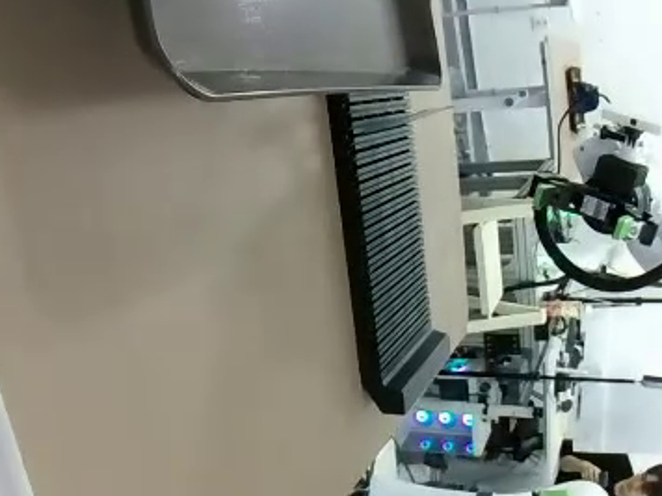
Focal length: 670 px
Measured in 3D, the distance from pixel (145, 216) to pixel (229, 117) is 12.6 centimetres.
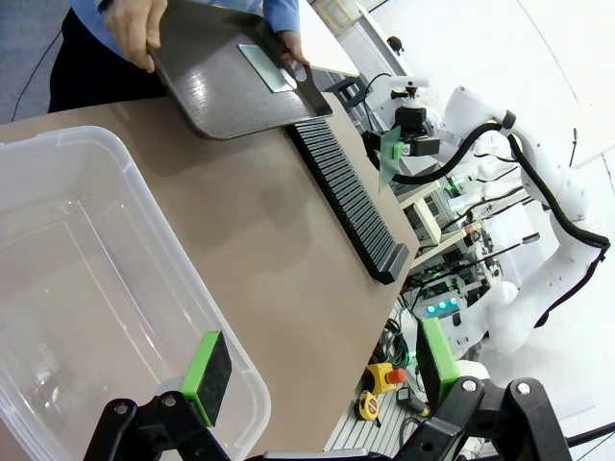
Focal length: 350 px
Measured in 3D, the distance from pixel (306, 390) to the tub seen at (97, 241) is 35.6 centimetres.
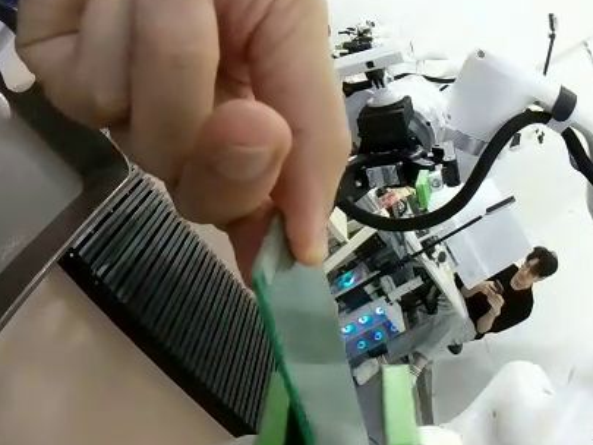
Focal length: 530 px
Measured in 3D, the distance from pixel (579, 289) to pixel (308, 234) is 416.0 centimetres.
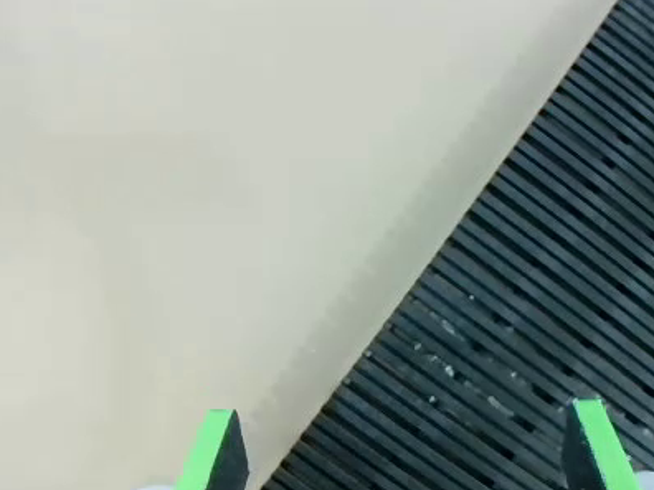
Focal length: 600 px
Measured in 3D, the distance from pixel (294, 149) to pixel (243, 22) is 7.9 centimetres.
